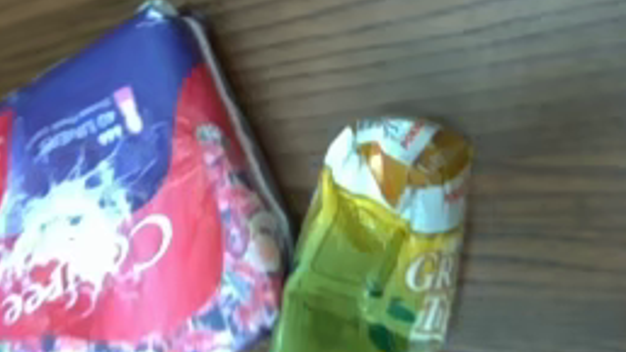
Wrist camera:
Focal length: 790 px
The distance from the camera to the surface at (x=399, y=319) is 28.5 centimeters.
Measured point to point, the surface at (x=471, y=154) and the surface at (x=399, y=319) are 6.7 centimeters apart.
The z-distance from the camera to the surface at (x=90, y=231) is 27.8 centimeters.
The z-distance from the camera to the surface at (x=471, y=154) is 29.8 centimeters.
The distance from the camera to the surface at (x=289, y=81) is 31.7 centimeters.
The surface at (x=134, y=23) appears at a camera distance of 28.0 centimeters.
